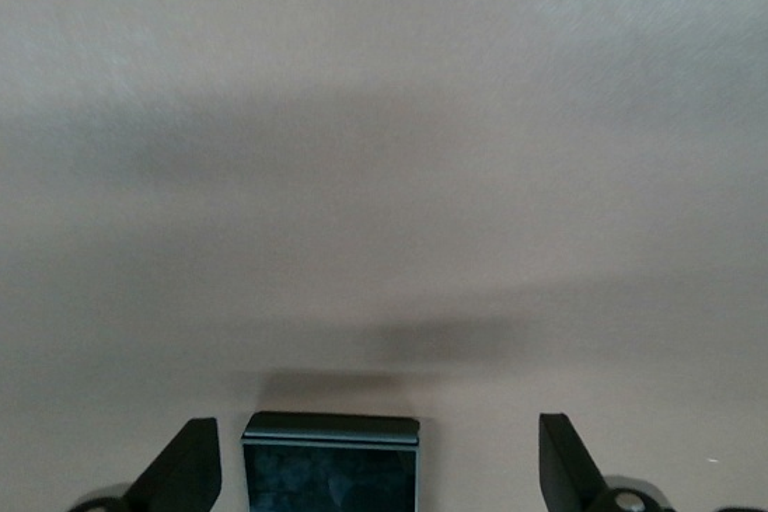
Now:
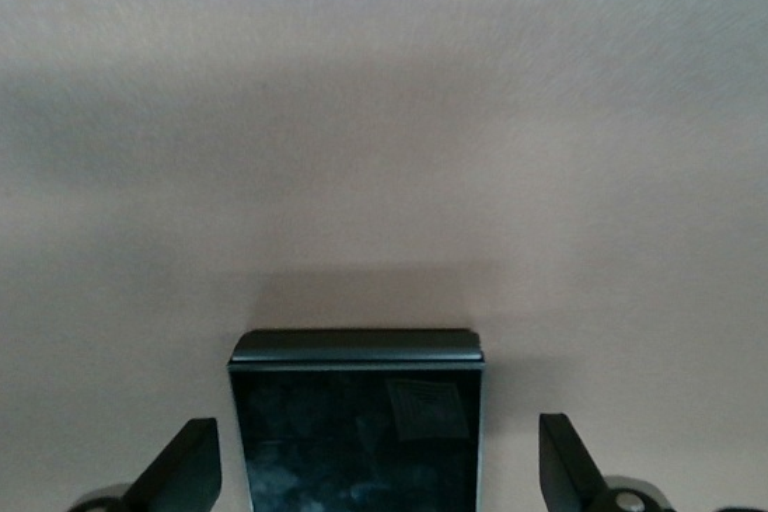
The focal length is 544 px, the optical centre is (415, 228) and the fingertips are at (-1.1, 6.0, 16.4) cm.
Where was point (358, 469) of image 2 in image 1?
out of view
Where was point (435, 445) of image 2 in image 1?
[382, 503]
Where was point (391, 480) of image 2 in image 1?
out of view
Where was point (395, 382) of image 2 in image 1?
[356, 457]
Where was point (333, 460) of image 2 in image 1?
[311, 509]
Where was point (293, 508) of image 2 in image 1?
out of view
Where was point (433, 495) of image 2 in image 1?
out of view
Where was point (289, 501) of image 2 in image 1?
out of view
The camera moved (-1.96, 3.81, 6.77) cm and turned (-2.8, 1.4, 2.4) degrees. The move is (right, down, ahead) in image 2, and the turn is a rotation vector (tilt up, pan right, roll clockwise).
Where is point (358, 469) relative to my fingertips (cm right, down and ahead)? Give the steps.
Match in image 1: out of view, so can't triangulate
Depth by eye ≈ 15.8 cm
Right of the camera = (x - centre x) · depth / focal length = (358 - 415) · 15.8 / 544 = -1.7 cm
Down from the camera = (y - centre y) · depth / focal length = (469 - 228) · 15.8 / 544 = 7.0 cm
From the fingertips = (right, down, depth) - fingertips = (-1.7, 7.0, 15.8) - (-1.1, 6.0, 16.4) = (-0.6, 1.0, -0.6) cm
Would closing now pinch that exact spot? yes
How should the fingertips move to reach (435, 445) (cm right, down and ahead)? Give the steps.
Match in image 1: (382, 503)
Lens distortion: small
With the camera's turn undone = (382, 503) rotated by (2.8, -1.4, -2.4) degrees = (380, 472)
Parallax in x = 380 - 435 = -55 px
Pixels from centre = 380 - 415 = -35 px
Depth = (focal length · move right - pixels from centre · move ahead) / parallax = (544 · (-1.96) - (-35) · 6.77) / (-55) = (-1066.24 - (-236.95)) / (-55) = -829.29 / (-55) = 15.1 cm
Right of the camera = (x - centre x) · depth / focal length = (435 - 415) · 15.1 / 544 = 0.6 cm
Down from the camera = (y - centre y) · depth / focal length = (445 - 228) · 15.1 / 544 = 6.0 cm
From the fingertips = (right, down, depth) - fingertips = (0.6, 6.0, 15.1) - (-1.1, 6.0, 16.4) = (1.7, 0.0, -1.3) cm
Would closing now pinch that exact spot? yes
